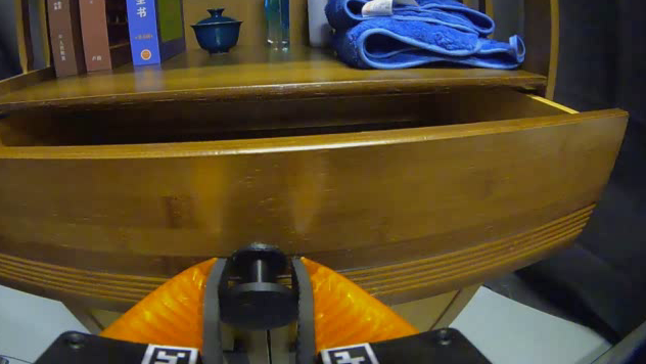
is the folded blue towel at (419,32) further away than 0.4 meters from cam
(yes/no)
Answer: No
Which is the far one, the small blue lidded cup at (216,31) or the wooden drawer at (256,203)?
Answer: I think the small blue lidded cup.
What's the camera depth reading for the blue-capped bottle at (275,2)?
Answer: Estimated at 0.385 meters.
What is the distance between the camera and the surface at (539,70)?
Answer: 0.247 meters from the camera.
